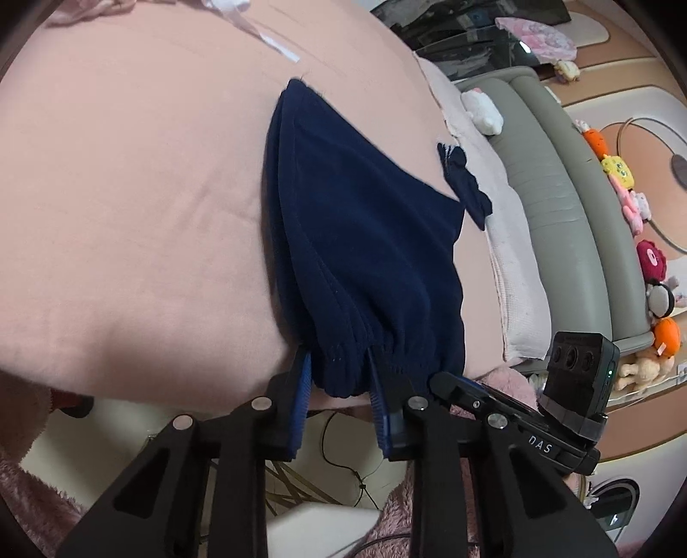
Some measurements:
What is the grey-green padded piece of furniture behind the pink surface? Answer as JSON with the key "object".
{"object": "sofa"}
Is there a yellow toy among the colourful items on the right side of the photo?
Yes, there is.
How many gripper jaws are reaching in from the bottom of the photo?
There are two gripper jaws.
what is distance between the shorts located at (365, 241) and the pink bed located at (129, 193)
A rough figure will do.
15 cm
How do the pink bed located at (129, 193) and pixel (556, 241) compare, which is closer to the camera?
the pink bed located at (129, 193)
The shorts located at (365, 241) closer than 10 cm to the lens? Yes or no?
no
